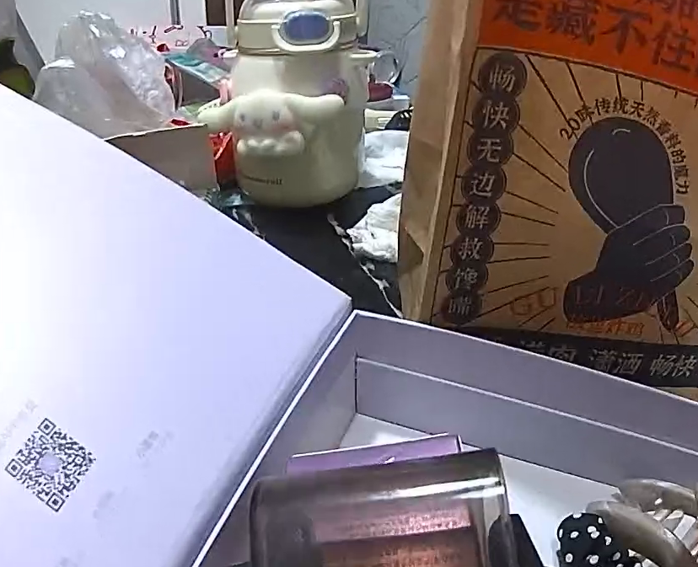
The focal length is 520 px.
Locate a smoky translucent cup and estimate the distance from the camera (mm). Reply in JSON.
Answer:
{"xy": [382, 549], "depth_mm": 81}

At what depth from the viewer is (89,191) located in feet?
0.57

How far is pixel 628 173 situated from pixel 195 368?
15.1 centimetres

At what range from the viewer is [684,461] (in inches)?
6.34

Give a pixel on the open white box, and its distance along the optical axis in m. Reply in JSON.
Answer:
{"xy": [562, 401], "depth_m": 0.174}

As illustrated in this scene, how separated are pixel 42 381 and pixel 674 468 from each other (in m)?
0.22

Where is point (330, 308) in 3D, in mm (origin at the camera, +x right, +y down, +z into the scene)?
(-7, 9, 184)

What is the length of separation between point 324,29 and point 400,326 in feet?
0.69

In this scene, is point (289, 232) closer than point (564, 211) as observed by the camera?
No

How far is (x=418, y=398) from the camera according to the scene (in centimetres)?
19.9

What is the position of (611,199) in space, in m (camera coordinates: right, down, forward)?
(0.087, -0.032, 0.159)

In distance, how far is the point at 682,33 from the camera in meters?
0.12

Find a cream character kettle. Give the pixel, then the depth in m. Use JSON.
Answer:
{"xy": [297, 106], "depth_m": 0.306}

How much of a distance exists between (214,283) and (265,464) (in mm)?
62

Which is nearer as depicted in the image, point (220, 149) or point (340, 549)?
point (340, 549)

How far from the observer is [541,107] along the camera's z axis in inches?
5.72

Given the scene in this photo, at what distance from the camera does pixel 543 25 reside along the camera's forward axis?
0.13 meters

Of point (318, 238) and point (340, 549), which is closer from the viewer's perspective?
point (340, 549)

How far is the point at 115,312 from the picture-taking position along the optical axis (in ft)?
0.48

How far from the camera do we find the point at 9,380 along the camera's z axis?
0.390 ft
